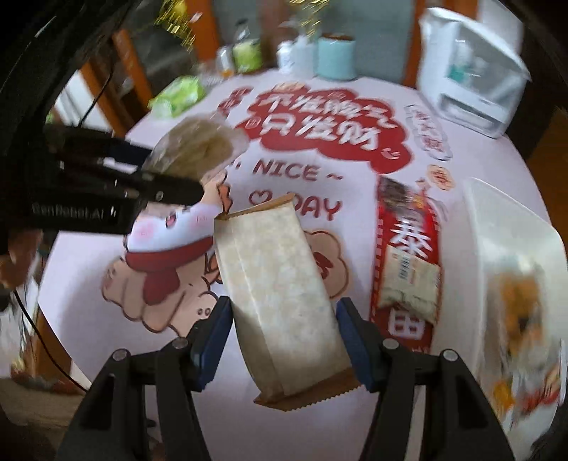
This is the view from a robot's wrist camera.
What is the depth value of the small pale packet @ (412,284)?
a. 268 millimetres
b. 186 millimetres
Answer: b
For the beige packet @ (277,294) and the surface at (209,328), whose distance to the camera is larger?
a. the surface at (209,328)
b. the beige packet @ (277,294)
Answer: b
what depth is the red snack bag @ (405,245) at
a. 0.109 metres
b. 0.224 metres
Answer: b
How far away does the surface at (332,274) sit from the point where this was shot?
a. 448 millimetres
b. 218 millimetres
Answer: b
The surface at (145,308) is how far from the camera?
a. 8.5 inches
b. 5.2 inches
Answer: a
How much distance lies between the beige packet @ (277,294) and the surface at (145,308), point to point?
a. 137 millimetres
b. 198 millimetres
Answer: b
